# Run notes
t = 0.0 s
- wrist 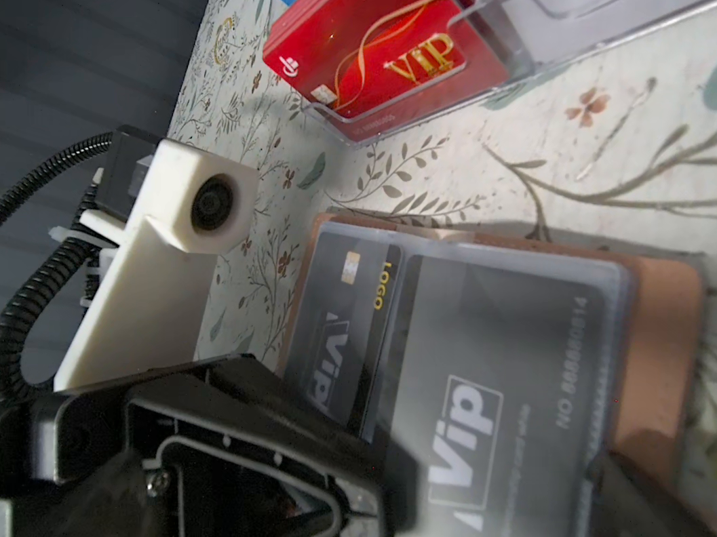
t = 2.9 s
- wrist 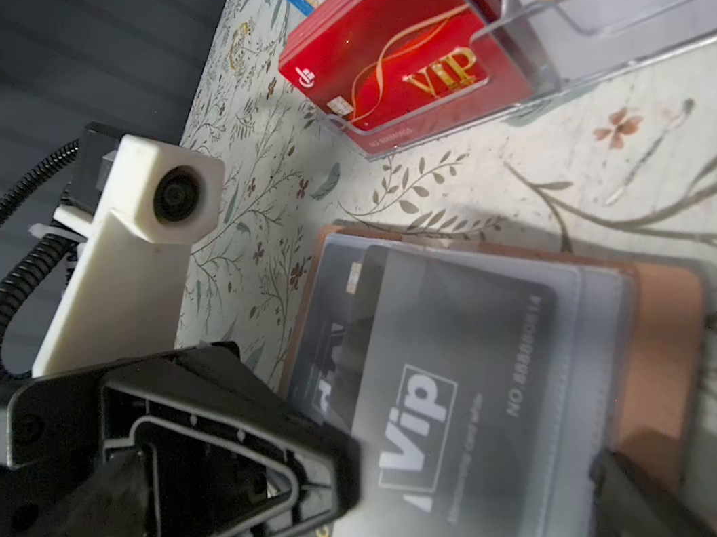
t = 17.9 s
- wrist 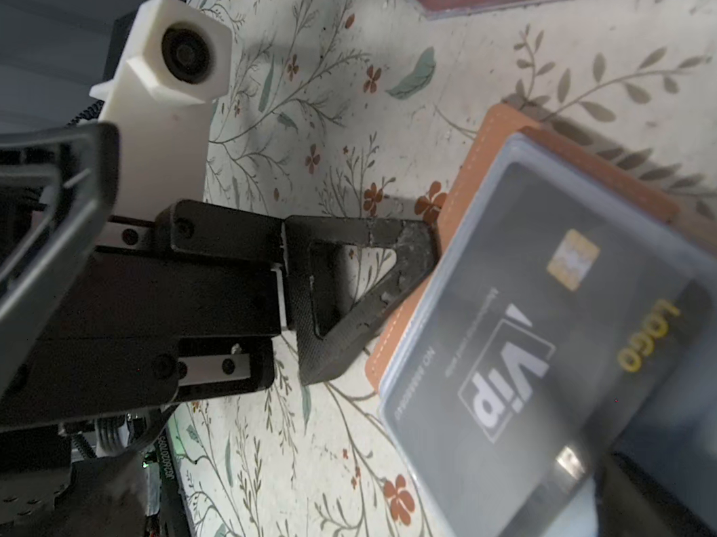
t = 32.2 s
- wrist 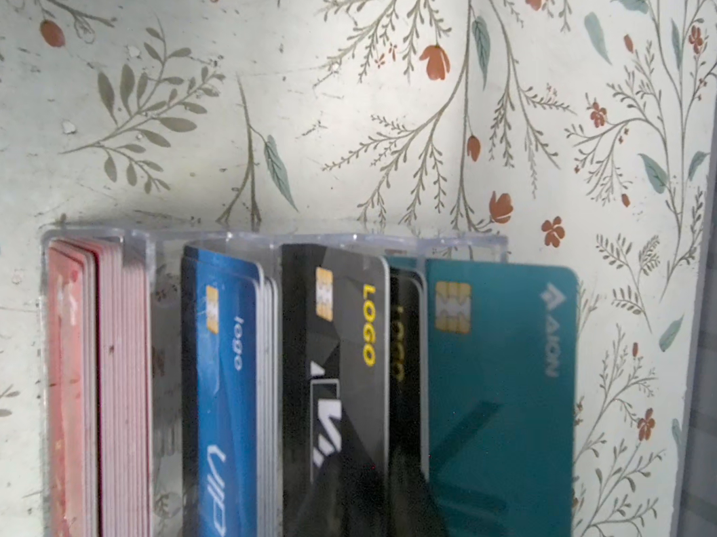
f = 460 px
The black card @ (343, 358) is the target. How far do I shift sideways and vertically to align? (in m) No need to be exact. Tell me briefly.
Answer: Jog 0.00 metres to the left and 0.02 metres up.
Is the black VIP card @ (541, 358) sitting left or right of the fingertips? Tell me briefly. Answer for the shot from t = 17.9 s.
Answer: Right, that's it.
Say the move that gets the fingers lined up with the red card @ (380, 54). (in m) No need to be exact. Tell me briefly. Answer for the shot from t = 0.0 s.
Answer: About 0.00 metres to the right and 0.06 metres up.
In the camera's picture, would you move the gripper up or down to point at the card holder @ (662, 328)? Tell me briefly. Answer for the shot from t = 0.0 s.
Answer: That's a move up.
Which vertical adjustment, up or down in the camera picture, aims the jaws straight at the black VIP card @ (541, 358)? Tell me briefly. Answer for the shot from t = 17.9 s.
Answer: Head up to aim at the black VIP card @ (541, 358).
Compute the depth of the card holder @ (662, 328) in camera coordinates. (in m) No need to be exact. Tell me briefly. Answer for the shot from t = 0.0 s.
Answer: Somewhere near 0.09 metres.
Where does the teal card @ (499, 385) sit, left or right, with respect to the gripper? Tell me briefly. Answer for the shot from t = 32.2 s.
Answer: Looks like right.
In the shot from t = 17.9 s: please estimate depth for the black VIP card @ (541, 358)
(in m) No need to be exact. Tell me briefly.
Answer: Close to 0.11 metres.
